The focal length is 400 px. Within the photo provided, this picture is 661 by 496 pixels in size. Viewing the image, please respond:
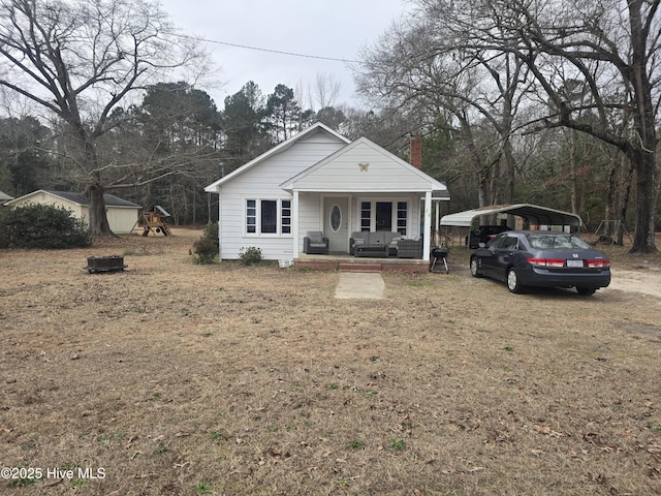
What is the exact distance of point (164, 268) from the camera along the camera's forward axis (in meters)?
13.2

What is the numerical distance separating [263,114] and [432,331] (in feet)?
154

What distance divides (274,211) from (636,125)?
49.0 feet

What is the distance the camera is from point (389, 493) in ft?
7.98

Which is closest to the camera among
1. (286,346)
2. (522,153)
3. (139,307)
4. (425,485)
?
(425,485)

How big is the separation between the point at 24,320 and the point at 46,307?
1.02 m

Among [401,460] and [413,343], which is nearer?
[401,460]

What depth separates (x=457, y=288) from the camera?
32.4 ft

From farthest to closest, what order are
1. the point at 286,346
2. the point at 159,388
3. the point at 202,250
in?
the point at 202,250 > the point at 286,346 > the point at 159,388

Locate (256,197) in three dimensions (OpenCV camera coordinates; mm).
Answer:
(-2738, -1858, 14859)

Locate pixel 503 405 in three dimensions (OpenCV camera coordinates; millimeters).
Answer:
(1564, 1424, 3623)

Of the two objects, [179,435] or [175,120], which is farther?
[175,120]

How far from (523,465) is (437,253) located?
415 inches

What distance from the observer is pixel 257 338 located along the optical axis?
558cm

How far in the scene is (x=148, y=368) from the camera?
440cm

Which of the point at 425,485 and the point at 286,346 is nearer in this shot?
the point at 425,485

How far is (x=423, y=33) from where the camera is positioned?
1598 cm

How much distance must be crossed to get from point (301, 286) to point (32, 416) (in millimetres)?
6790

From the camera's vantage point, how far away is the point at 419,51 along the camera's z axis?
50.5 feet

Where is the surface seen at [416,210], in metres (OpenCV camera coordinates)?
(3.21, -1.41, 14.94)

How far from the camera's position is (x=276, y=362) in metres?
4.64

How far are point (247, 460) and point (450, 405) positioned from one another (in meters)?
1.87

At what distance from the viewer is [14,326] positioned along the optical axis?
6.07 m
